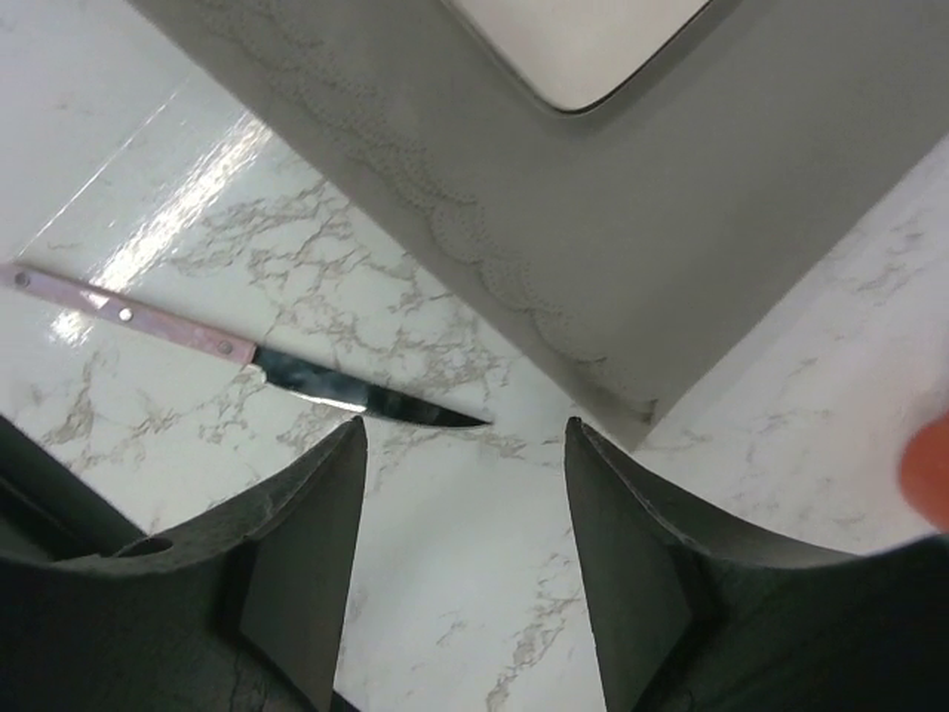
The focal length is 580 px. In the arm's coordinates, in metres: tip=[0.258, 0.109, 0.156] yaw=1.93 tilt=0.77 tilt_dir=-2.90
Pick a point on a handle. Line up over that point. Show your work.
Handle: pixel (107, 304)
Spot straight below the gripper: (433, 369)
Offset right in the picture ~ -0.152 m
Offset up in the picture ~ 0.034 m
Picture right, in the arm's axes = (cos(yaw), sin(yaw)) = (cos(1.93), sin(1.93)) = (-0.352, 0.936)
Picture up, in the arm's axes = (-sin(yaw), cos(yaw)) = (-0.936, -0.352)
Move = offset right * picture right + offset up * picture up = -0.152 * (-0.352, 0.936) + 0.034 * (-0.936, -0.352) = (0.022, -0.154) m
Goal = tip + move = (0.258, 0.109) + (0.022, -0.154) = (0.280, -0.045) m
Distance to move = sqrt(0.022**2 + (-0.154)**2) = 0.156 m
Lined up to begin with (within 0.02 m)? 0.156 >= 0.02, so no
